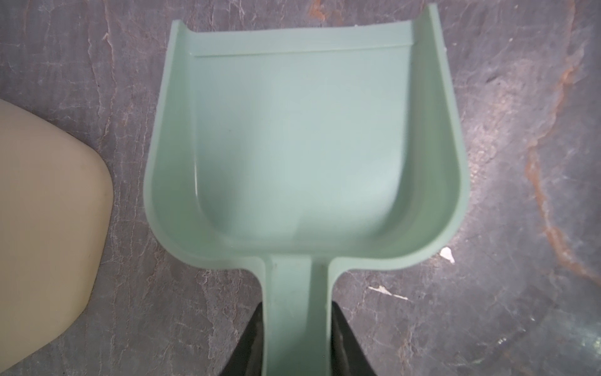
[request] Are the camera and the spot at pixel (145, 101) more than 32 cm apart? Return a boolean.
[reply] False
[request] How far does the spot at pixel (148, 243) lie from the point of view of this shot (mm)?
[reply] 182 mm.
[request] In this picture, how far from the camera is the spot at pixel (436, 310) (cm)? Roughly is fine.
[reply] 14 cm.
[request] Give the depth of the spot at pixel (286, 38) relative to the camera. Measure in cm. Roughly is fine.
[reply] 12 cm.
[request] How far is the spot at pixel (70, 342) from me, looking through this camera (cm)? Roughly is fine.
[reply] 21 cm.
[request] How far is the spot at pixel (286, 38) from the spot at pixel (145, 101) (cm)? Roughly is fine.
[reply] 13 cm.
